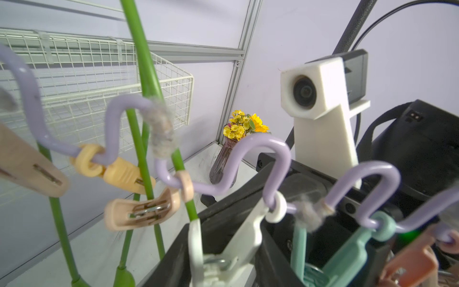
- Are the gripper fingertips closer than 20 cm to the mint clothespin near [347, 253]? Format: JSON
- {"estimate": true}
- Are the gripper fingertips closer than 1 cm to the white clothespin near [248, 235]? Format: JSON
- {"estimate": false}
